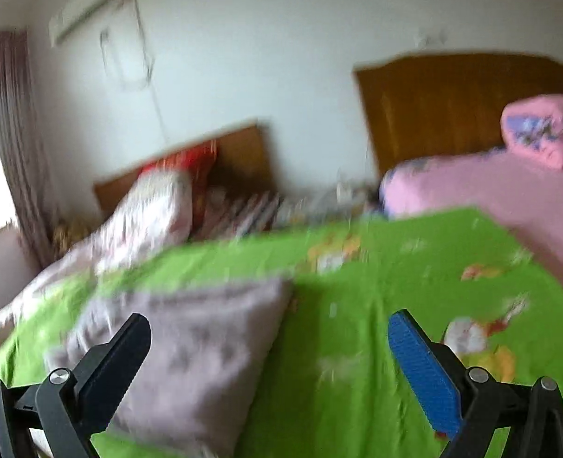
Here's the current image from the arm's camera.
1. Compute the depth of the pants at pixel column 196, row 346 in camera coordinates. (Unit: m) A rough figure will do.
Around 0.3 meters.
2. depth of the spot at column 422, row 155
(Unit: m) A rough figure will do.
Looks like 1.4 meters.
3. Find which of the blanket at pixel column 363, row 369 and the spot at column 354, row 125 lies farther from the camera.
Looks like the spot at column 354, row 125.
4. depth from camera for the spot at column 381, row 119
(Unit: m) A rough figure will do.
I'd estimate 1.4 meters.
5. Can you see whether the spot at column 100, row 181 or the spot at column 213, row 261 is farther from the camera?
The spot at column 100, row 181 is more distant.
6. Is the spot at column 500, row 145 more distant from the camera than 0.8 meters? (Y/N)
Y
7. Depth to the spot at column 304, row 114, please. (Unit: m) A rough figure will do.
It's about 1.6 meters away.
